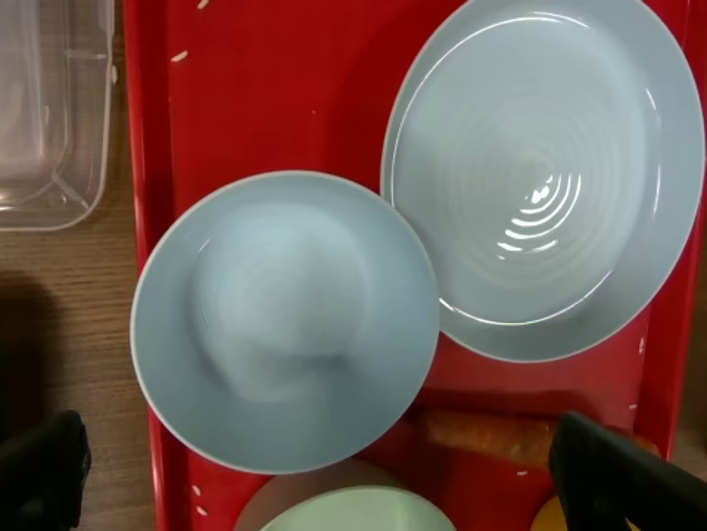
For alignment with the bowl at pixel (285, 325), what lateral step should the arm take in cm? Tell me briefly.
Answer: Around 1.7 centimeters left.
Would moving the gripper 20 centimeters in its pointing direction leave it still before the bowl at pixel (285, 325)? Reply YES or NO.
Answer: NO
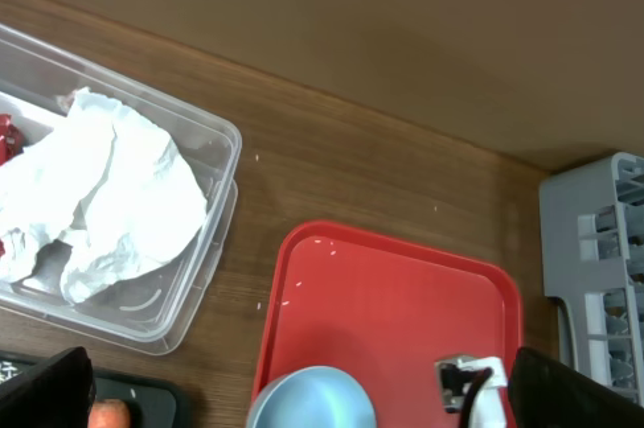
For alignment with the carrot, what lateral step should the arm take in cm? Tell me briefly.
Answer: Around 15.0 centimeters left.
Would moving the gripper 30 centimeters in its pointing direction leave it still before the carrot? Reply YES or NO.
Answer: NO
